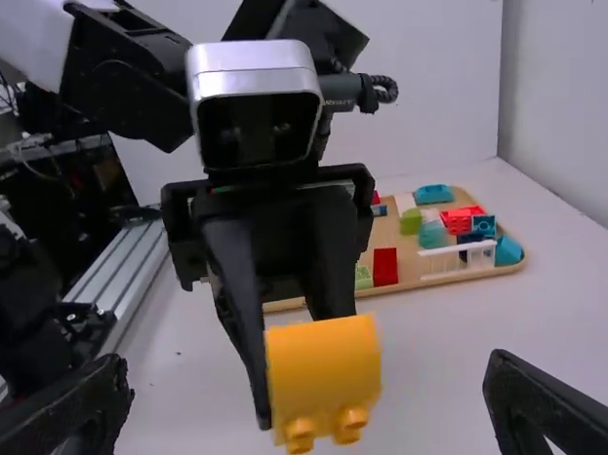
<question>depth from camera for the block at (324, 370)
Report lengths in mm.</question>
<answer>Around 104 mm</answer>
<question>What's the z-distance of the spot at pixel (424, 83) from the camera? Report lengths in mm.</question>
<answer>Around 732 mm</answer>
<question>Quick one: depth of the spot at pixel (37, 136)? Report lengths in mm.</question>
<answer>Around 1588 mm</answer>
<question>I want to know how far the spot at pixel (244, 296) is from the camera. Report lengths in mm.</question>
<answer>Around 141 mm</answer>
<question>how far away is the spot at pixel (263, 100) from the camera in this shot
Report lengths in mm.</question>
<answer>Around 119 mm</answer>
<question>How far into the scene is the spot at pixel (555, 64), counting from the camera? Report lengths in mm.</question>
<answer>Around 602 mm</answer>
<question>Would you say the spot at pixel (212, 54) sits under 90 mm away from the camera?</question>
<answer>No</answer>
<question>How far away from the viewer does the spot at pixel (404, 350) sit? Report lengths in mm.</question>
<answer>Around 406 mm</answer>
